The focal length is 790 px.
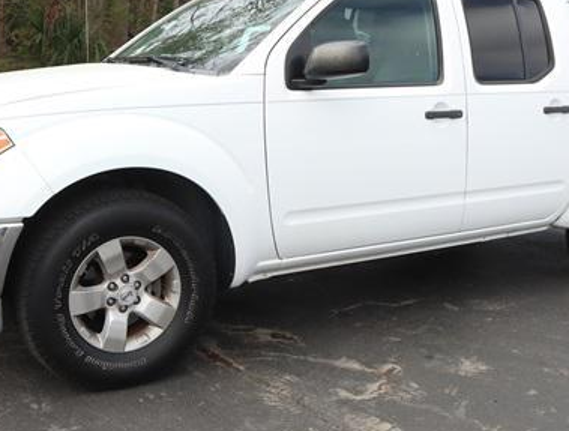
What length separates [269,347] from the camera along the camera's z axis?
159 inches

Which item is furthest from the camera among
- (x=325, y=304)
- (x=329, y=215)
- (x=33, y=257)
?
(x=325, y=304)

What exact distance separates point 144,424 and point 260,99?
4.90 feet

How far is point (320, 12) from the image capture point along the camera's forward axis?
12.5 feet

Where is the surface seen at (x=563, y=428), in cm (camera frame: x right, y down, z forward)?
(115, 88, 325)

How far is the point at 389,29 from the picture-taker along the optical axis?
413 cm

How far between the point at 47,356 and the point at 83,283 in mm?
345

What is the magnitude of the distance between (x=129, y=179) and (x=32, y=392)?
101 centimetres

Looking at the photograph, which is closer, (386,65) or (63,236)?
(63,236)

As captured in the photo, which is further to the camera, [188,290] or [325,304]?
[325,304]

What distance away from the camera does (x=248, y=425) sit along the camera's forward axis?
3197mm

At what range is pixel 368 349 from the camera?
4.04 meters

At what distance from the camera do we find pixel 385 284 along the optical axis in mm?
5193

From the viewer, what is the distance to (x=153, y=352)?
11.4ft

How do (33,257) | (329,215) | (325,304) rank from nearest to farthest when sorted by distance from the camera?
(33,257), (329,215), (325,304)

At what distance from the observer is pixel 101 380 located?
3.38 m

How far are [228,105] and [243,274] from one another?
795 mm

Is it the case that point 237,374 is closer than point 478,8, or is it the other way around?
point 237,374

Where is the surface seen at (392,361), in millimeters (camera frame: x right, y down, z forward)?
(533, 718, 3895)

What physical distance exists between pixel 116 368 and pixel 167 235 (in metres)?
0.61

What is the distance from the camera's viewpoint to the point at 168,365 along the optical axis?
3.56 meters

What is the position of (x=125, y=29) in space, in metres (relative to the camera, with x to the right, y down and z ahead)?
(-5.21, -6.10, 25.80)

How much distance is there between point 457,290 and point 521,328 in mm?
717
